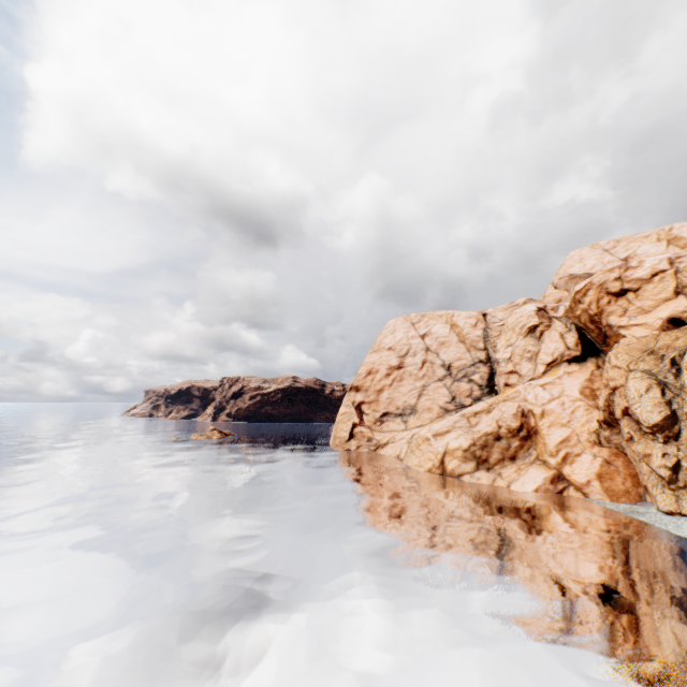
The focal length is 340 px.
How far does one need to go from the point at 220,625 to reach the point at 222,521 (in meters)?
11.5

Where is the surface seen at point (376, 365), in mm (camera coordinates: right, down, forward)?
(6833, 4592, 71688)

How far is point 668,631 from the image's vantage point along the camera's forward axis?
13.0 metres

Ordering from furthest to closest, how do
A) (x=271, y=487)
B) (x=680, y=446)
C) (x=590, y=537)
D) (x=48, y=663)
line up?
(x=271, y=487)
(x=680, y=446)
(x=590, y=537)
(x=48, y=663)

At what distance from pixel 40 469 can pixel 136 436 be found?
111ft

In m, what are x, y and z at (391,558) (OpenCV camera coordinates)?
(2.57, 11.60, 18.52)

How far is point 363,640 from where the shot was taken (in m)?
12.3

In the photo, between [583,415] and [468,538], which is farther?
[583,415]

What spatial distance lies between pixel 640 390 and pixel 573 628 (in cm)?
2039

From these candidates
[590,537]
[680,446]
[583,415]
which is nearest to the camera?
[590,537]

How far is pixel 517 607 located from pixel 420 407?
49.4 meters

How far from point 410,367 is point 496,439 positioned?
32585mm

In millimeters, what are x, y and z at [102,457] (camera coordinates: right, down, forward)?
(-32973, 15642, 47000)

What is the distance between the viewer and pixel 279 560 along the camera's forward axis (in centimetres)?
1812

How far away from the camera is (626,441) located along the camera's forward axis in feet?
91.7

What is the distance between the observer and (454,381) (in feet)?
210

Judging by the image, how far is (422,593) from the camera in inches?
602

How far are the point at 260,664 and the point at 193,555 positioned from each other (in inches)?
369

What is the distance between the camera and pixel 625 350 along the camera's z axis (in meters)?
31.5

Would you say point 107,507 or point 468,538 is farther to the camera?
point 107,507

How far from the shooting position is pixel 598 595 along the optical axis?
50.2 feet

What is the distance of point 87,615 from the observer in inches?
530

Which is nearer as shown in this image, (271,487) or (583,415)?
(271,487)
